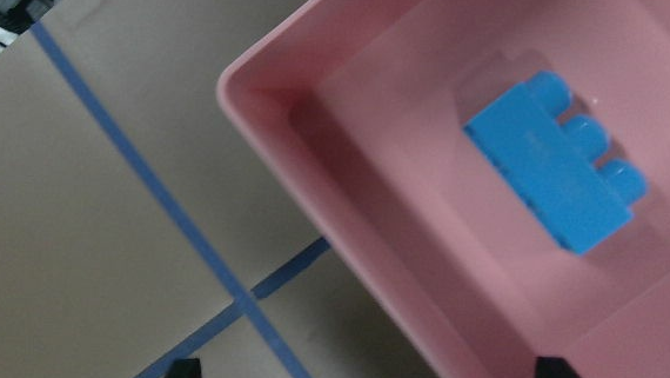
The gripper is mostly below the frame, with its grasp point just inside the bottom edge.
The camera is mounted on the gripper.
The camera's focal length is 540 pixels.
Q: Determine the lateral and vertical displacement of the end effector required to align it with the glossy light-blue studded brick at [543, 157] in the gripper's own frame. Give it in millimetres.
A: Right by 103 mm / up by 48 mm.
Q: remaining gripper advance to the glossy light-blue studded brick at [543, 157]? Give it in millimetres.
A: 142 mm.
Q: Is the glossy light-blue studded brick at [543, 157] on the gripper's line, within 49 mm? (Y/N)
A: N.
